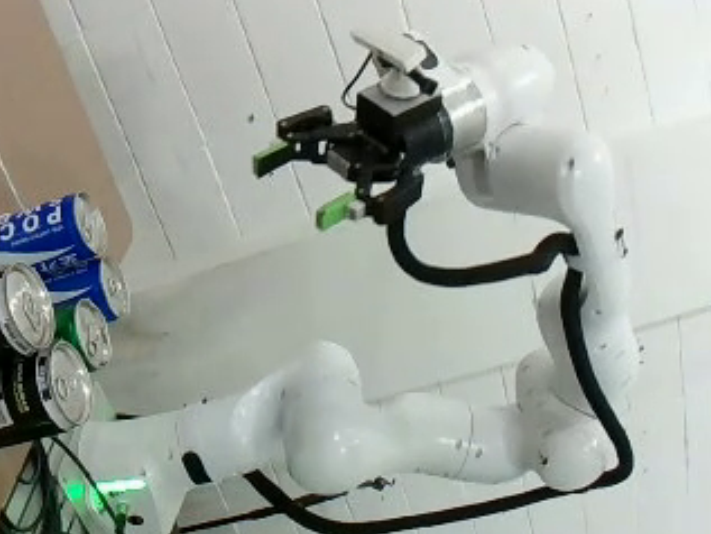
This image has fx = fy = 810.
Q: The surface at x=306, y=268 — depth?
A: approximately 2.09 meters
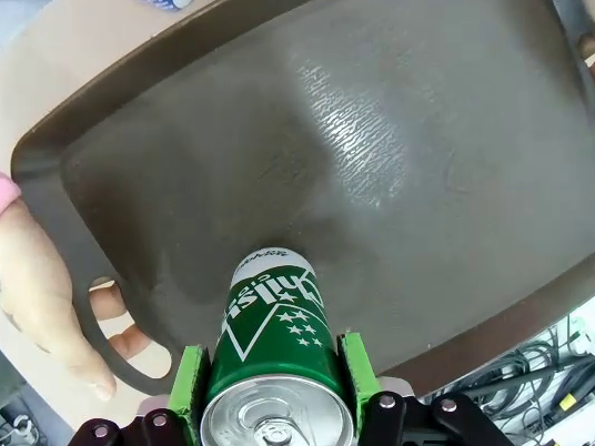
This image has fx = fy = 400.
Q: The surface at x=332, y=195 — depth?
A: approximately 0.24 meters
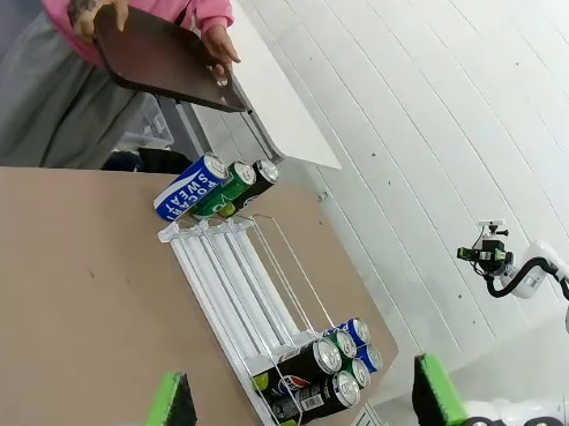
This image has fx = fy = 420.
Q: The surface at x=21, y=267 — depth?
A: approximately 0.42 meters
